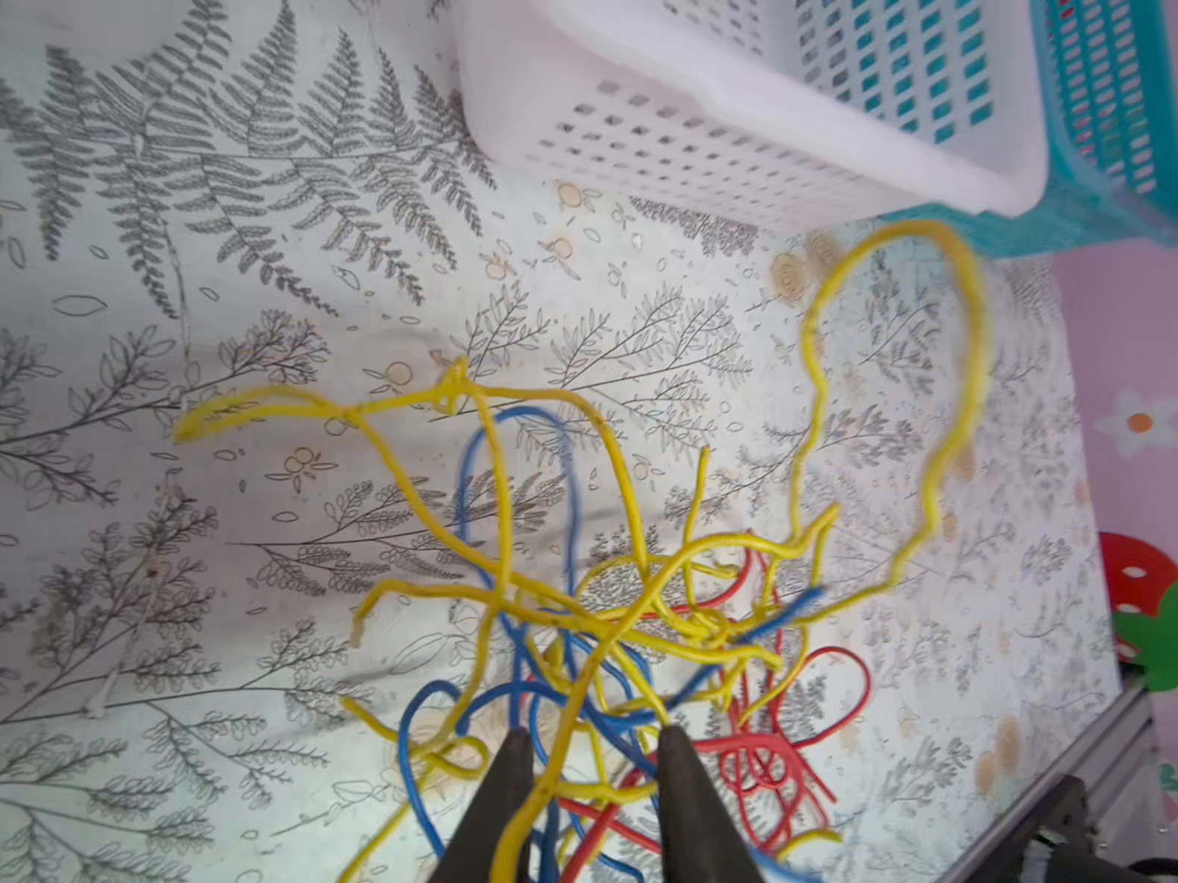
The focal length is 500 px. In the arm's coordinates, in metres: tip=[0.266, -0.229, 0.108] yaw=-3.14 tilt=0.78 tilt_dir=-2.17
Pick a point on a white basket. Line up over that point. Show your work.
White basket: at (785, 116)
Spot straight below the gripper: (458, 660)
Offset right in the image: about 0.051 m
Offset up in the image: about 0.141 m
Image right, in the arm's axes = (cos(yaw), sin(yaw)) = (cos(-3.14), sin(-3.14)) = (-1.000, -0.002)
Image up, in the arm's axes = (-sin(yaw), cos(yaw)) = (0.002, -1.000)
Move = offset right * image right + offset up * image up = 0.051 * (-1.000, -0.002) + 0.141 * (0.002, -1.000) = (-0.051, -0.141) m
Goal = tip + move = (0.266, -0.229) + (-0.051, -0.141) = (0.215, -0.370) m
Distance to move = sqrt((-0.051)^2 + (-0.141)^2) = 0.150 m
Lined up already (within 0.02 m)? 0.150 >= 0.02, so no
